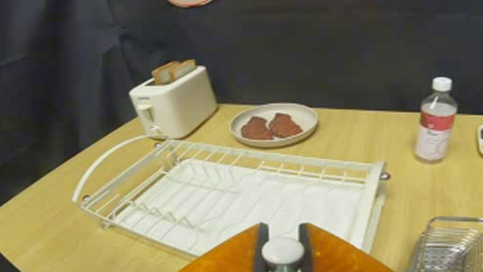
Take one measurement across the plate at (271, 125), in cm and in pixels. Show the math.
Physical size ≈ 20.7 cm
Opposite edges: (232, 133), (317, 117)
Size in the image = √((317 − 232)² + (133 − 117)²) = 86 px
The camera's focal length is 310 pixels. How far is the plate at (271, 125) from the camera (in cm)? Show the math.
Distance from the camera = focal length × physical size ÷ size in the image = 310 × 20.7 ÷ 86 = 74.6 cm
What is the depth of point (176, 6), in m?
0.840
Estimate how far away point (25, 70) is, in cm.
78.1
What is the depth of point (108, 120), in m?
1.060
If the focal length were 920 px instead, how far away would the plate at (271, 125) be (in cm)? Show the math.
Distance from the camera = focal length × physical size ÷ size in the image = 920 × 20.7 ÷ 86 = 221.4 cm
